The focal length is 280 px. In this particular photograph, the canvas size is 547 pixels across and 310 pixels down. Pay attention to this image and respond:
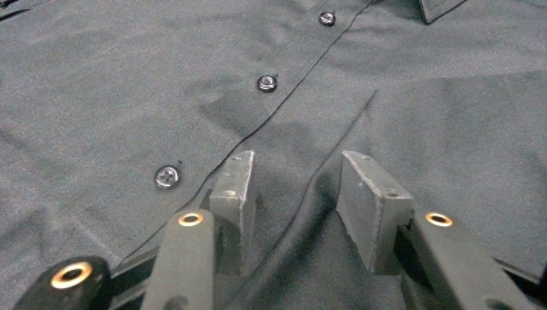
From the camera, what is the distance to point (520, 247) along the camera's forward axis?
0.313 ft

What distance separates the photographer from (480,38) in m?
0.158

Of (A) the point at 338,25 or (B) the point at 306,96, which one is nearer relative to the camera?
(B) the point at 306,96

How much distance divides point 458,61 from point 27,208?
21.2 cm

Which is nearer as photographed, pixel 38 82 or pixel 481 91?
pixel 481 91

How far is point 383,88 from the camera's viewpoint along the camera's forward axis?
0.460 ft

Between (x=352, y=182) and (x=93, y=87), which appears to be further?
(x=93, y=87)

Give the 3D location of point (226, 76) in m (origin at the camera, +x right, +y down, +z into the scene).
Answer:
(-0.026, -0.043, 0.153)

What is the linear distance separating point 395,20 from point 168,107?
0.467ft

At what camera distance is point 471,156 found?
11.3 centimetres

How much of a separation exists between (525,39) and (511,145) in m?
0.083

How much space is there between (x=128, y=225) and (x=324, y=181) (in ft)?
0.252

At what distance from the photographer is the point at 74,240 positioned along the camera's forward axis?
102 mm

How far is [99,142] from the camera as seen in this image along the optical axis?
13.1cm

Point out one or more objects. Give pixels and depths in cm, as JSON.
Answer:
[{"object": "button placket", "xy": [268, 82], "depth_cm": 14.7}]

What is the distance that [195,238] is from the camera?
61 millimetres

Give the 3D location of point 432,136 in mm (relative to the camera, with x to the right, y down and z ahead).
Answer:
(68, -8, 119)

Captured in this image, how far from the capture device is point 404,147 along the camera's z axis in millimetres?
117
